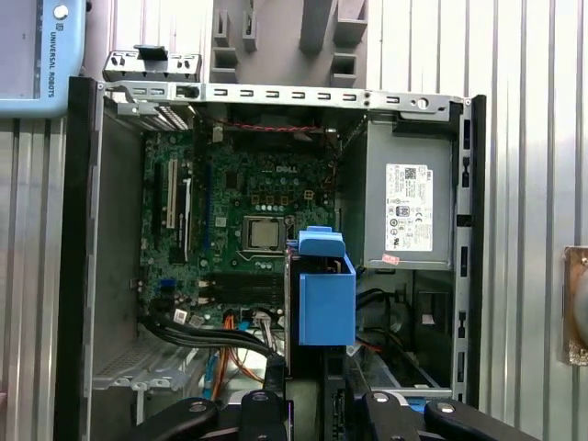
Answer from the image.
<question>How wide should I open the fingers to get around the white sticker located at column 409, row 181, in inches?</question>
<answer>The white sticker located at column 409, row 181: about 1.6 inches.</answer>
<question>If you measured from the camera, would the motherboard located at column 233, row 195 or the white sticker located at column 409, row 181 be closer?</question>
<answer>The white sticker.</answer>
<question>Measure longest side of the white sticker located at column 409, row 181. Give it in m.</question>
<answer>Approximately 0.077 meters.</answer>
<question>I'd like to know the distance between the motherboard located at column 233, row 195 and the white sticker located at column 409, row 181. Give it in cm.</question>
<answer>Around 22.5 centimeters.</answer>
